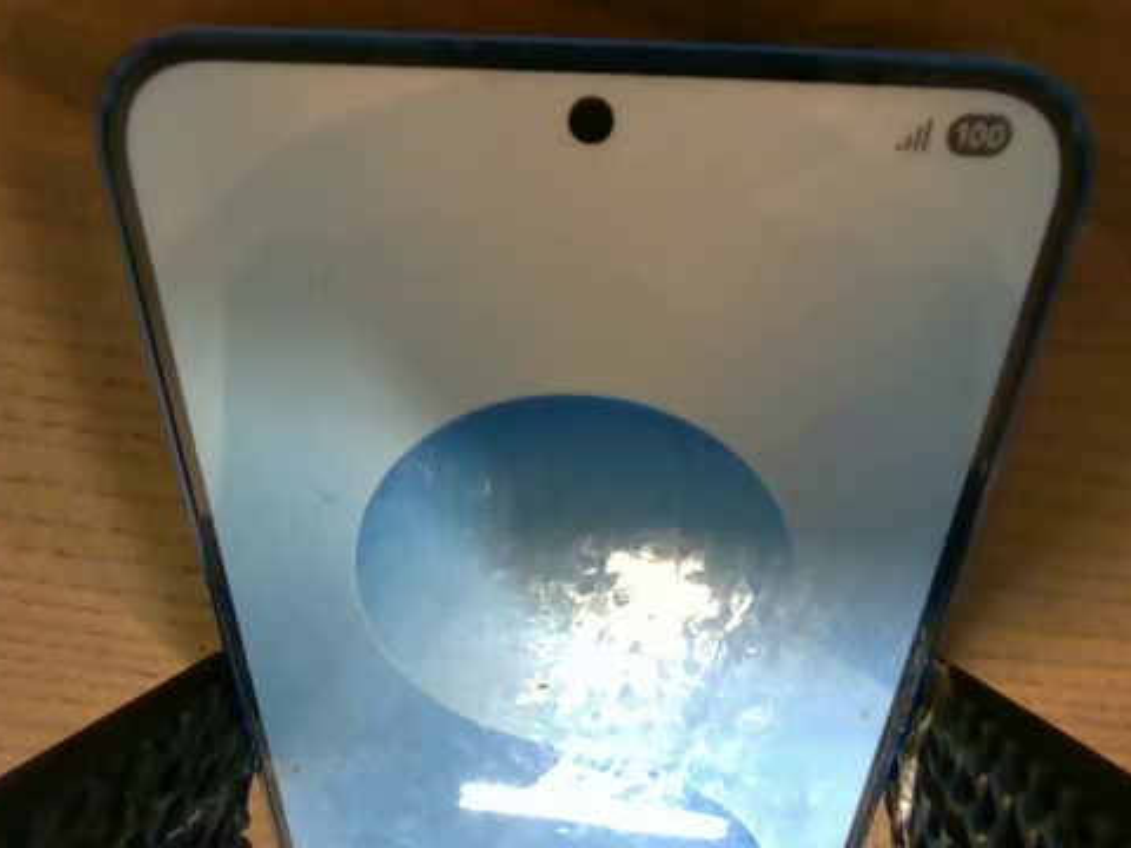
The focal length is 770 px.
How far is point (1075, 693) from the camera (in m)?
0.094
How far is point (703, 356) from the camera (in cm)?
6.6
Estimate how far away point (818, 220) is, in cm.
6.1
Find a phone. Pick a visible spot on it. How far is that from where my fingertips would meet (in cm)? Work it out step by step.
Where the fingertips would meet: pixel (570, 696), depth ≈ 9.5 cm
Phone: pixel (597, 295), depth ≈ 6.4 cm
Forward = object depth - fingertip depth = 6.4 - 9.5 = -3.1 cm
Right of the fingertips ≈ 0.3 cm
Down from the fingertips ≈ -4.5 cm
Straight-line distance = sqrt(forward^2 + right^2 + down^2) = sqrt((-3.1)^2 + 0.3^2 + (-4.5)^2) = 5.5 cm
